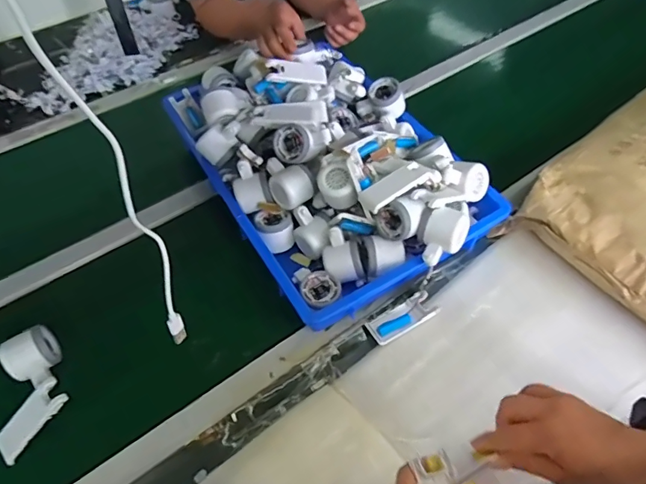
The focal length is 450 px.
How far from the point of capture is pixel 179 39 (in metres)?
1.071

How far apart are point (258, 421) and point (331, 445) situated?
0.323 ft

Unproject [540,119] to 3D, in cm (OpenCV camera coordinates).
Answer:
(96.9, -54.6, 198.4)

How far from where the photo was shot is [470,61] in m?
2.069

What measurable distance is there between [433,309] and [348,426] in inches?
7.97

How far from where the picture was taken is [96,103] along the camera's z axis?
0.960 meters

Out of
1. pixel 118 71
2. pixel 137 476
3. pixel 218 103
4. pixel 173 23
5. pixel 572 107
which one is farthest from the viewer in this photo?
pixel 572 107

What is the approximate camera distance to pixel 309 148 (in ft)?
2.200

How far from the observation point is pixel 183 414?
0.582m

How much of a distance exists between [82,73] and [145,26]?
20.7 cm

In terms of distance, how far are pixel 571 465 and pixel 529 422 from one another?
42 millimetres

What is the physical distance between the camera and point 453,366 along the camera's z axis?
0.635 meters

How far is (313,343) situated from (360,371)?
0.256 feet

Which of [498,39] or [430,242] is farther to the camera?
[498,39]

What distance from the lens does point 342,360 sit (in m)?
0.621

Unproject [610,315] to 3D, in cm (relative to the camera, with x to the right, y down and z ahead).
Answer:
(42.7, 10.9, 66.1)

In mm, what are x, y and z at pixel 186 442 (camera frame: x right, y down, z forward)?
(-169, 249, 561)

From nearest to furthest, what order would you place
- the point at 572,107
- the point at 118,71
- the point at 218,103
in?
the point at 218,103
the point at 118,71
the point at 572,107

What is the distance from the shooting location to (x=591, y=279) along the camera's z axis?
66.1cm

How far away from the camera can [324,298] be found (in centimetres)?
61.7

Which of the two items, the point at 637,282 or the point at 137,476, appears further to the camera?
the point at 637,282

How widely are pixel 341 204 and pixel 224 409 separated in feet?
1.053

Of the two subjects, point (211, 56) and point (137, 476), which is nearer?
point (137, 476)
